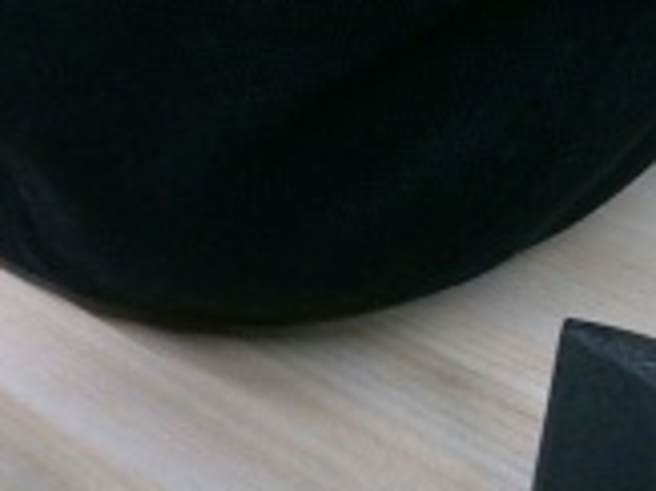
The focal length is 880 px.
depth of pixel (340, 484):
5.1 inches.
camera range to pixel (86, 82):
3.8 inches.
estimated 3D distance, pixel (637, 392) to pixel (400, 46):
1.6 inches.
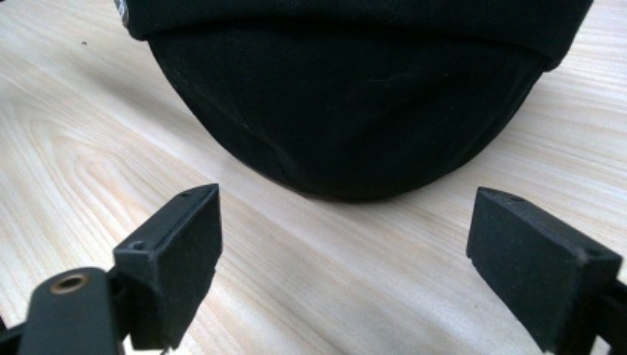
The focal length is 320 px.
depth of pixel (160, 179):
7.4 inches.
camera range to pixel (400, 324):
4.7 inches.
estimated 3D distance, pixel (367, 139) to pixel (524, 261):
2.5 inches.
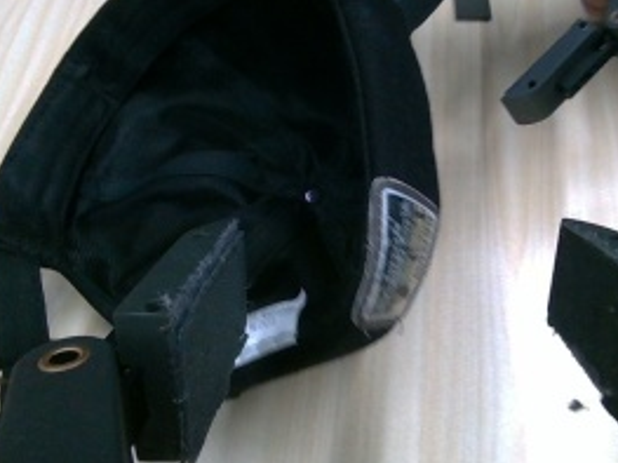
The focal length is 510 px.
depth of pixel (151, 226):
9.4 inches.
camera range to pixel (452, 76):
10.8 inches.
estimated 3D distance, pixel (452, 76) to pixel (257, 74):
4.3 inches.
